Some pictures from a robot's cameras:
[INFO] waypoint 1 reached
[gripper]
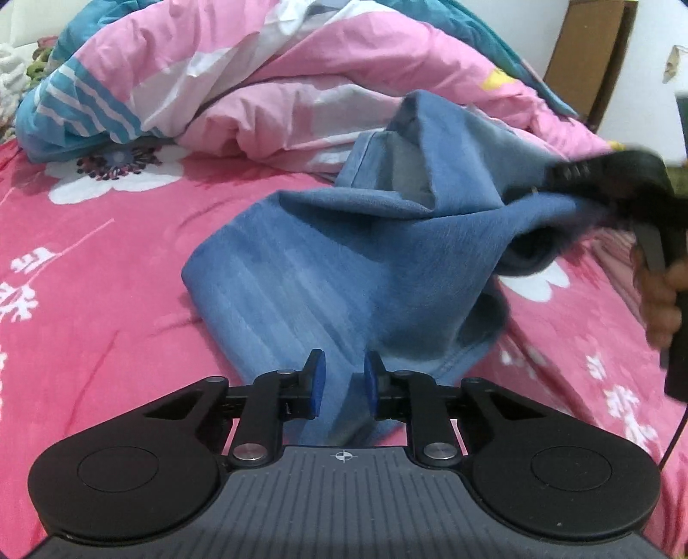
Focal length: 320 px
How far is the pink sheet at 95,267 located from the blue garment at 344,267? 206 millimetres.
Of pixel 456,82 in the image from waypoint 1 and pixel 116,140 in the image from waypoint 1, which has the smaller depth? Pixel 116,140 in the image from waypoint 1.
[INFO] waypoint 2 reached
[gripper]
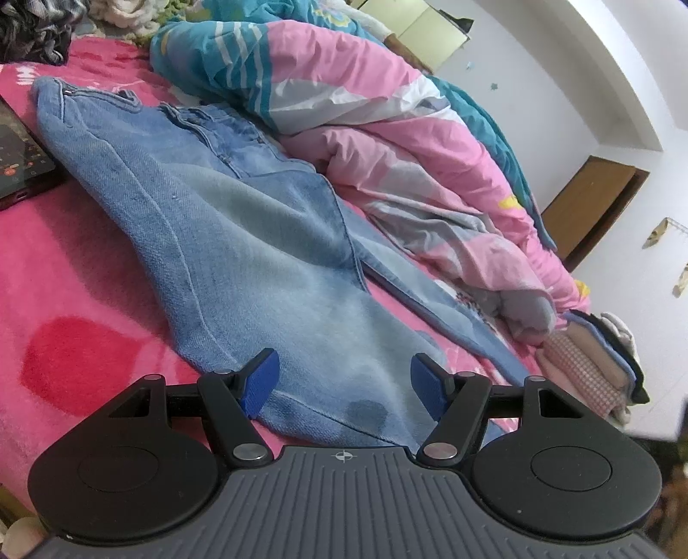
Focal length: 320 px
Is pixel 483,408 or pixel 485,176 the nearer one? Pixel 483,408.
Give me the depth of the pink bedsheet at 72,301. 97 millimetres.
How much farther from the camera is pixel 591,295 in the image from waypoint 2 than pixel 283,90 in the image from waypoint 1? 1257 millimetres.
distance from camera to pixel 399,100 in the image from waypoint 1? 368 millimetres.
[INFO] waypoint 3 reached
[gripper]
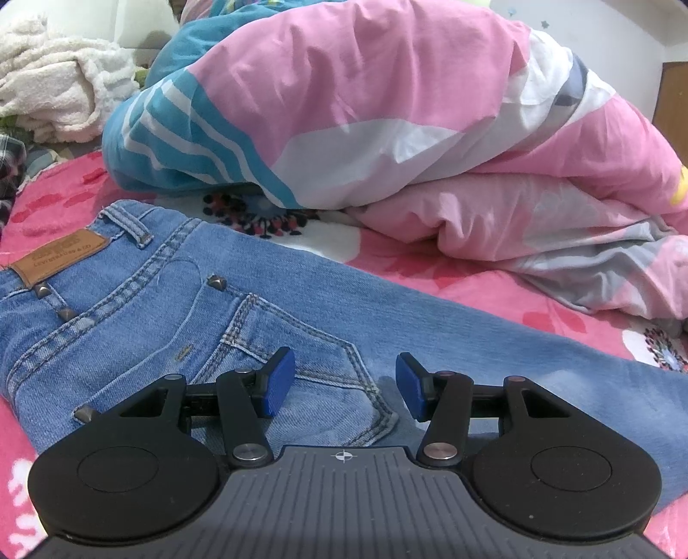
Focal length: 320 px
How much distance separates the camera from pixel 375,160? 234 millimetres.
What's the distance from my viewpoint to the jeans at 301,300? 195 millimetres.
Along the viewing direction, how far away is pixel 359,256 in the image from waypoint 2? 325 millimetres.
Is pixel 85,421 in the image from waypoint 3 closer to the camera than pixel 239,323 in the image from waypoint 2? Yes.
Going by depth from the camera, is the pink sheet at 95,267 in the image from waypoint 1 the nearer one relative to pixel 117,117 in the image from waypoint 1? Yes.
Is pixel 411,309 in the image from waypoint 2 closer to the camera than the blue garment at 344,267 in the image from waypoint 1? No.
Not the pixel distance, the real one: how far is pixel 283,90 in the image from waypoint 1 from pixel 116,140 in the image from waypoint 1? 219 millimetres.
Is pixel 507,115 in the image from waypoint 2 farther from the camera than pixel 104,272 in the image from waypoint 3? Yes.
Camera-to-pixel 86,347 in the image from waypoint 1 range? 156 millimetres.
